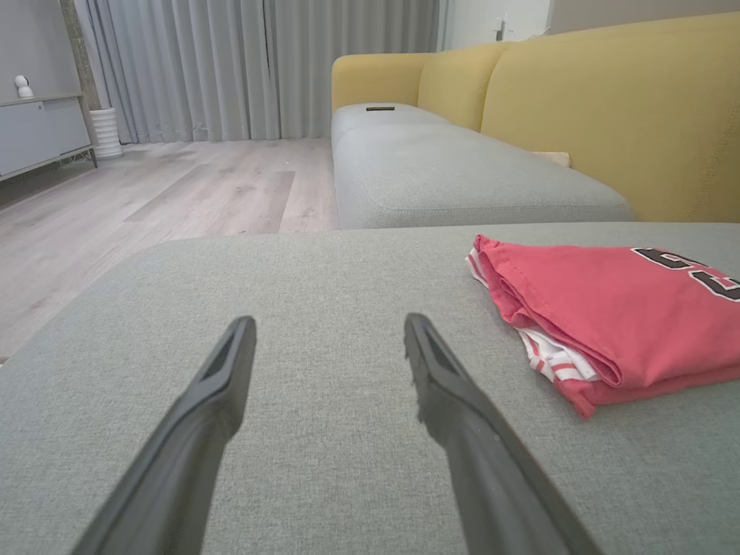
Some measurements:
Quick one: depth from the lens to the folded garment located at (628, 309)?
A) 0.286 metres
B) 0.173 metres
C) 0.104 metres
A
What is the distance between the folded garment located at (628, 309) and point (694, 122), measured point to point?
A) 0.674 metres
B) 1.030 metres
A
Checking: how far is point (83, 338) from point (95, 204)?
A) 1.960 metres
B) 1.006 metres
A
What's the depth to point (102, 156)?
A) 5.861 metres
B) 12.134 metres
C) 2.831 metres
C
